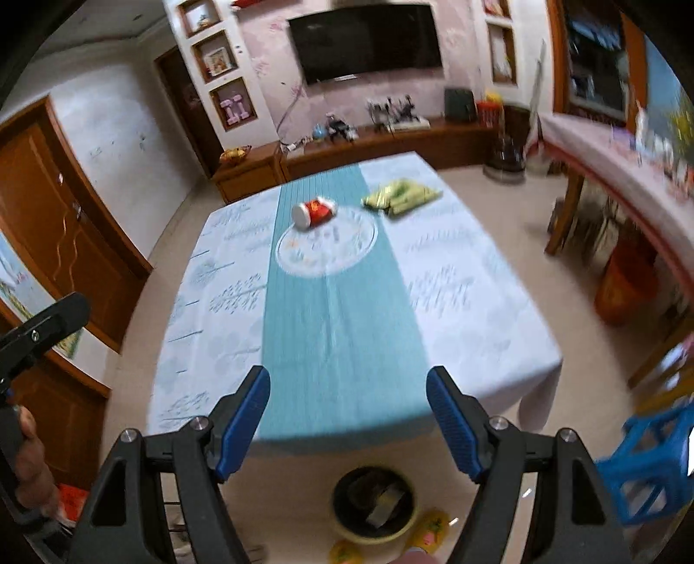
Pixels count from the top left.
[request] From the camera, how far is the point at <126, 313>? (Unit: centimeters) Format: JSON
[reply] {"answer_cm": 162.0}
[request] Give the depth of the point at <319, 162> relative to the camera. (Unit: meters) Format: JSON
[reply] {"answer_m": 1.674}
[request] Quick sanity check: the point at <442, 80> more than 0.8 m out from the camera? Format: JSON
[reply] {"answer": true}
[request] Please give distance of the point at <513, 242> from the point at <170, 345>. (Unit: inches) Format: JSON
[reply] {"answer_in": 61.1}
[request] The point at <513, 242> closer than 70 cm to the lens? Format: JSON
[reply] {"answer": false}
